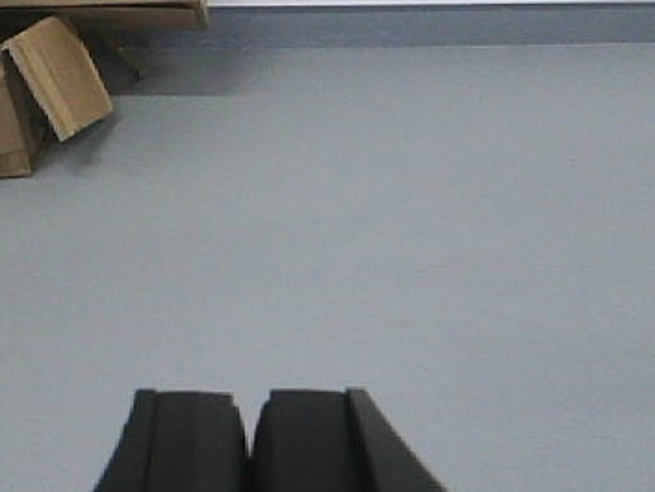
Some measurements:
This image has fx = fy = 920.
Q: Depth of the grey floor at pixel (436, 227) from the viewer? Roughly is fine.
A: 67 inches
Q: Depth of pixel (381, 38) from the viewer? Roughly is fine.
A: 89 inches
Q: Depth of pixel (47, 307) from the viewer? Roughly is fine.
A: 58 inches
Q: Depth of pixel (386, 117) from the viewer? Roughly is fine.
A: 79 inches
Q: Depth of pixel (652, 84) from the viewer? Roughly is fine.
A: 84 inches
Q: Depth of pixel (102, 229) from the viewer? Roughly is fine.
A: 65 inches
